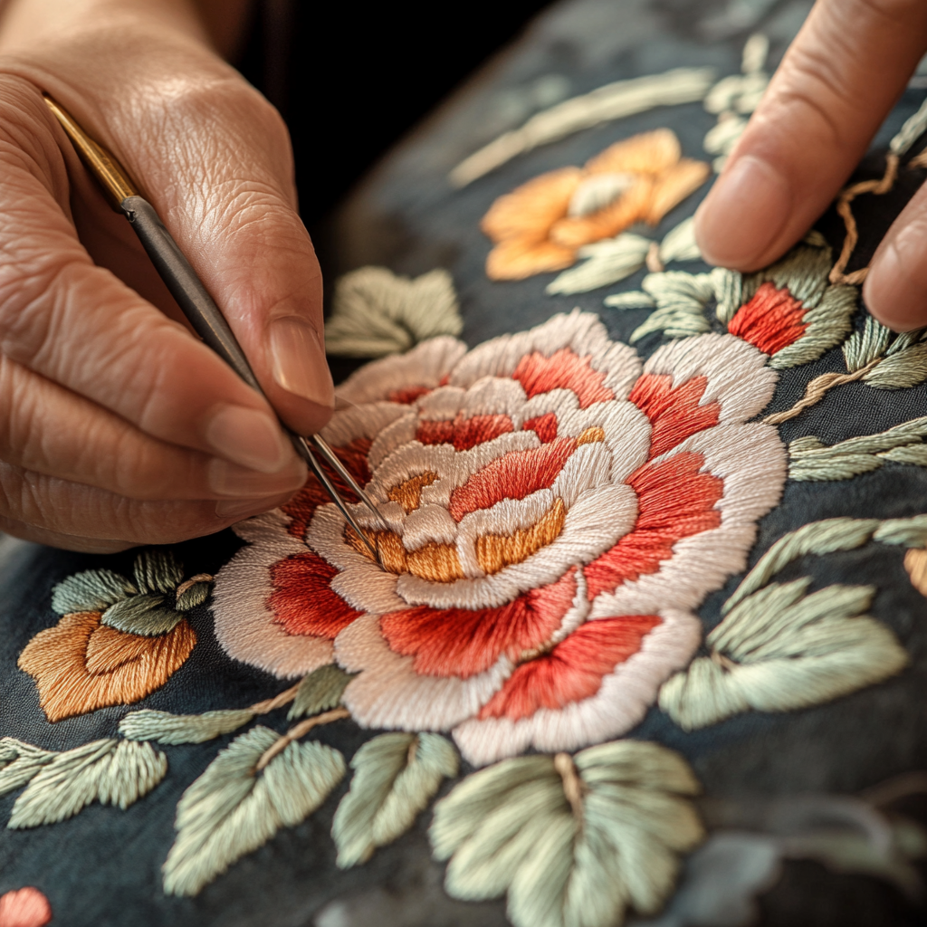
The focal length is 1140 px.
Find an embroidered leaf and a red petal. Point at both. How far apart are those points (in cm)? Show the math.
Embroidered leaf: pixel (785, 655), depth ≈ 17.0 cm
Red petal: pixel (478, 630), depth ≈ 19.4 cm
Gap in the image plane ≈ 4.5 cm
Depth gap = 19.4 - 17.0 = 2.4 cm
Straight-line distance = √(gap in the image plane² + depth gap²) = √(4.5² + 2.4²) = 5.1 cm
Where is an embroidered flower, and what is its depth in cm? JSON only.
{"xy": [516, 534], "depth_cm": 20.5}
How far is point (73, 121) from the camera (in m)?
0.230
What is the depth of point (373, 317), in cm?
26.3
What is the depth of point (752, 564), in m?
0.183
